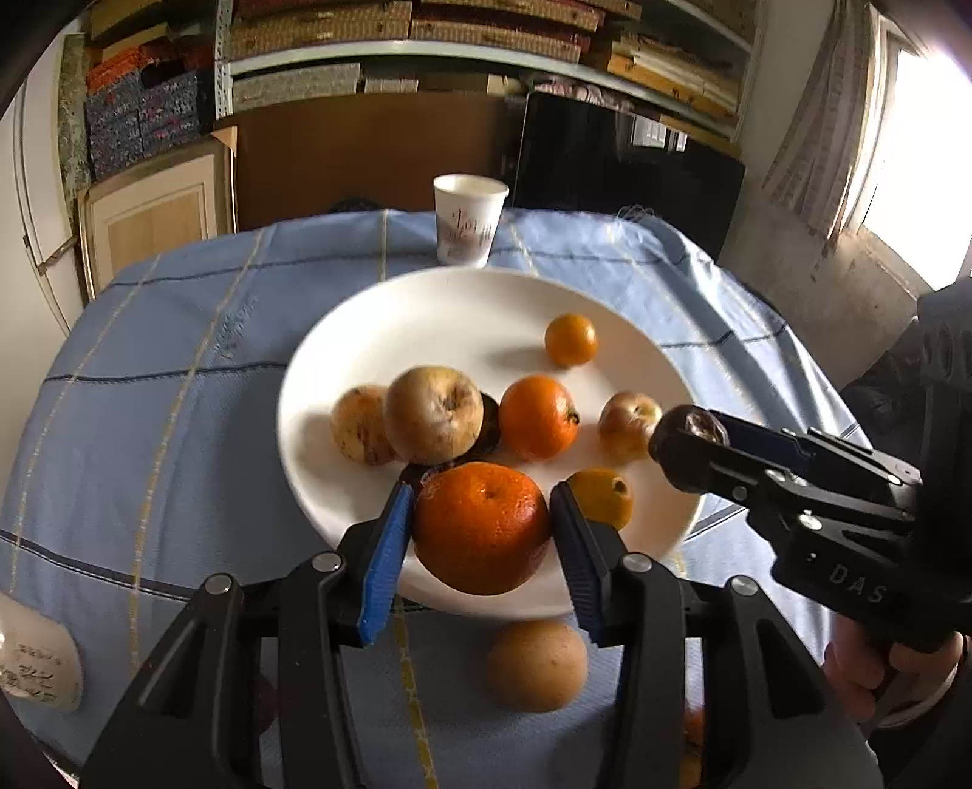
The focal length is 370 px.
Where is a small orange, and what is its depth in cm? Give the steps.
Pixel: (571, 338)
Opposite edges: (562, 314), (578, 366)
Apparent size = √((578 - 562)² + (366 - 314)²) = 54 px
True size ≈ 3.8 cm
Depth = focal length × true size / apparent size = 370 × 3.8 / 54 = 26.0 cm
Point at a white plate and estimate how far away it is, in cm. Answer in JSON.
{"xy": [364, 316], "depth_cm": 24.7}
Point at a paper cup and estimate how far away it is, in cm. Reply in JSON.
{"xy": [469, 219], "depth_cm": 31.6}
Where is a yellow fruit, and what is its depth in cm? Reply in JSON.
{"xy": [601, 496], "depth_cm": 15.9}
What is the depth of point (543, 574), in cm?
16.0
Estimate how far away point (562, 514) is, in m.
0.104
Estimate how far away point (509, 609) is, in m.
0.128
